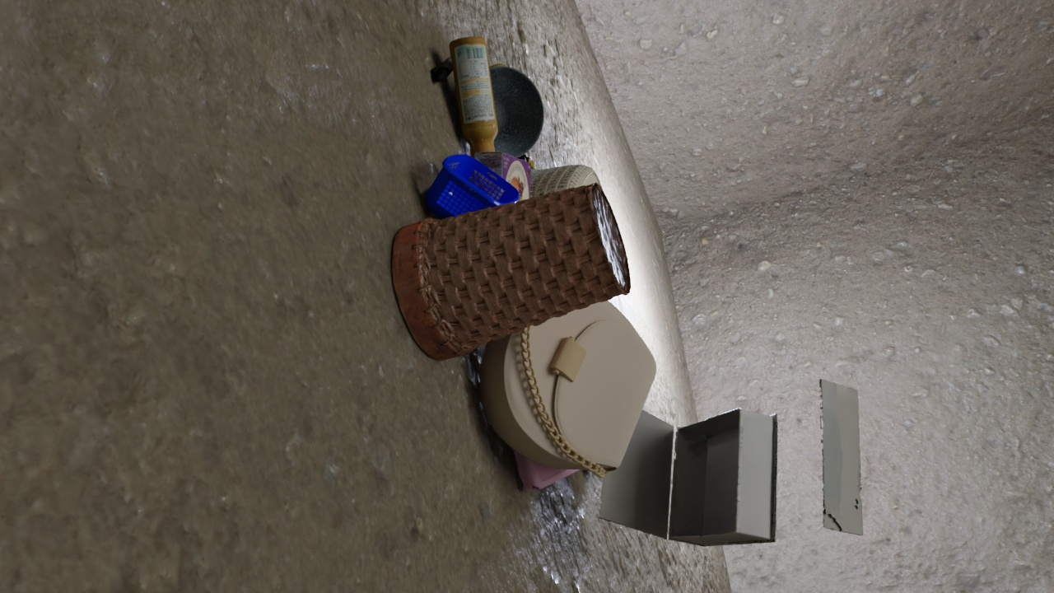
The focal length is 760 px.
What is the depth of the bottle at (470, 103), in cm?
107.0
